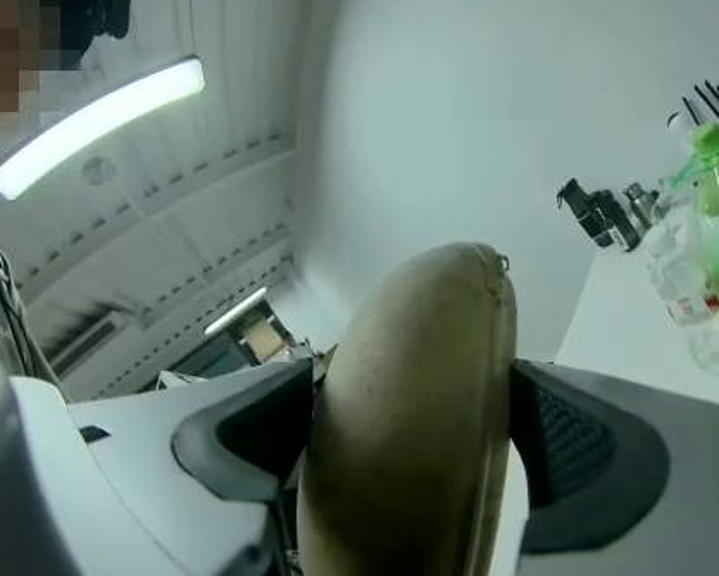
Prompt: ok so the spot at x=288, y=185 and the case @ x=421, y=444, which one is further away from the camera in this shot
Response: The spot at x=288, y=185

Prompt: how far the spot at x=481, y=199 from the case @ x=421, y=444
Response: Roughly 124.6 cm

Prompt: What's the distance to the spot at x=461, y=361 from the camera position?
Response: Roughly 8.8 cm

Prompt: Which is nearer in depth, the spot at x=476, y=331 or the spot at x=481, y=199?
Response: The spot at x=476, y=331

